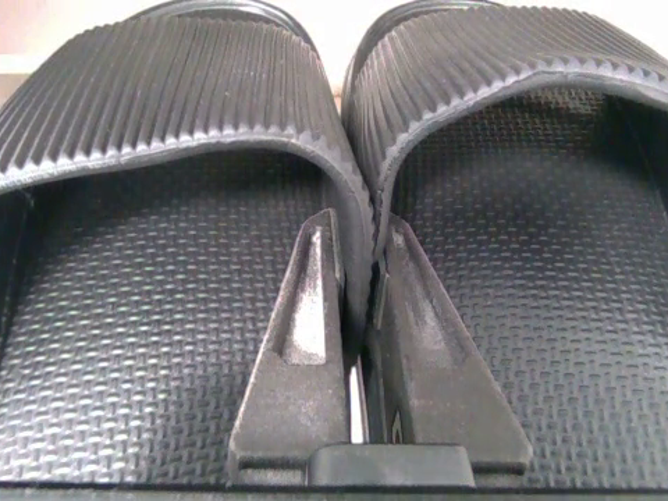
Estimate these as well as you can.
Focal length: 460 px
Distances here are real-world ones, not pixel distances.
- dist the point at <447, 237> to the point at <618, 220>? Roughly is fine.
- about 3 in
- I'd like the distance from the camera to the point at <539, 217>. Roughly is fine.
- about 8 in
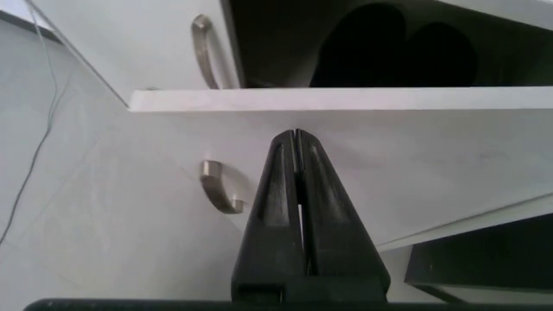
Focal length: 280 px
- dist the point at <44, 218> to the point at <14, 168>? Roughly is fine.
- about 11 in
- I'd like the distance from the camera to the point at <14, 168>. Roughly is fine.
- about 45 in
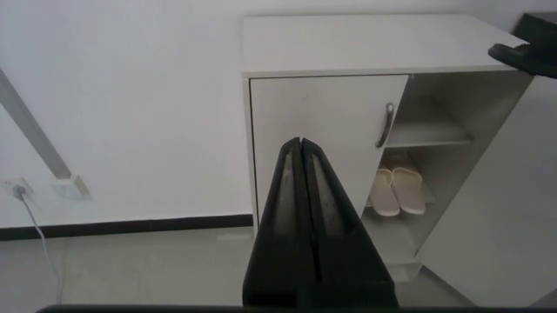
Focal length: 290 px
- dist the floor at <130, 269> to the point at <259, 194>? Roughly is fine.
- about 31 in
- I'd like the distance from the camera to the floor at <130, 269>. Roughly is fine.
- about 42 in
